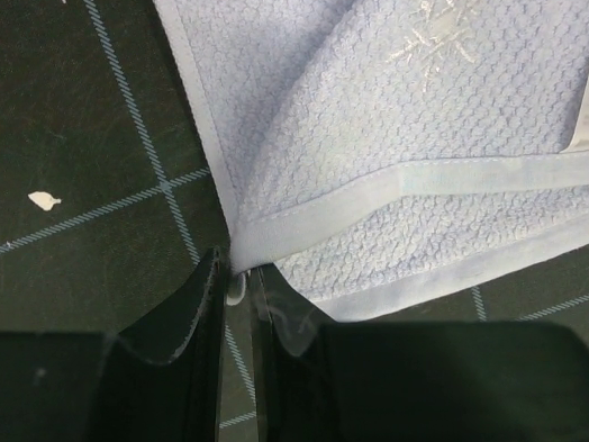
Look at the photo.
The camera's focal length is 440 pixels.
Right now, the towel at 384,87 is 7.9 cm from the gripper tips.
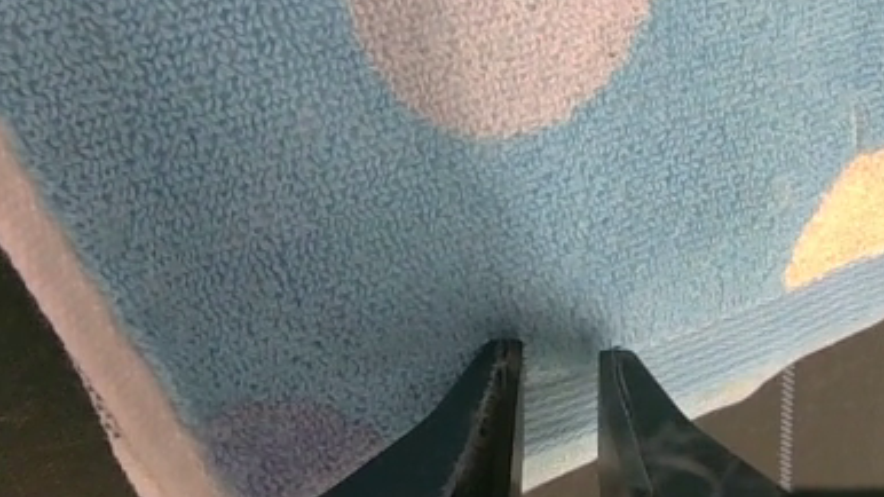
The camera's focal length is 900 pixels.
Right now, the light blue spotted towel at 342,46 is 6.3 cm from the gripper tips.
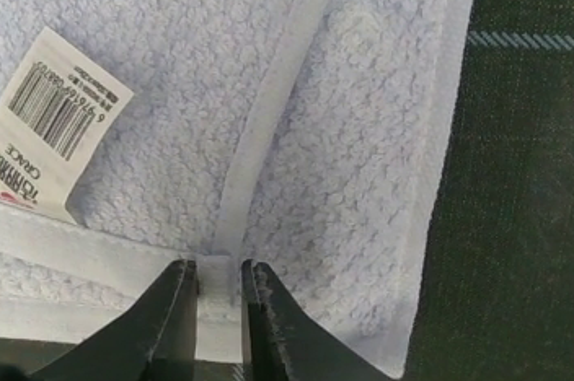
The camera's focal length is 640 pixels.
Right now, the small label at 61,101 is 5.5 cm from the gripper tips.
